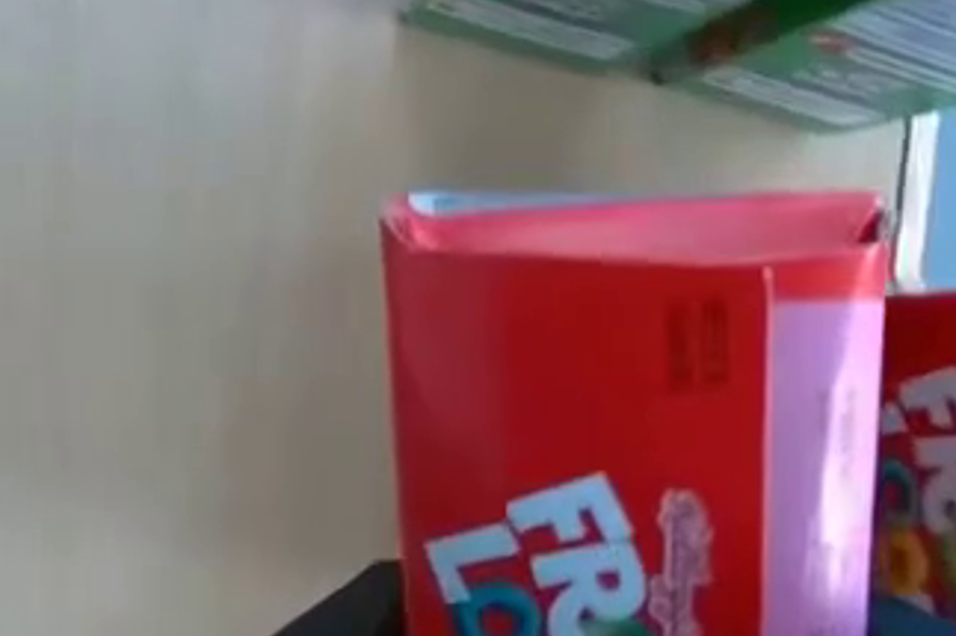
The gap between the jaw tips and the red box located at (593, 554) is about 3.8 cm.
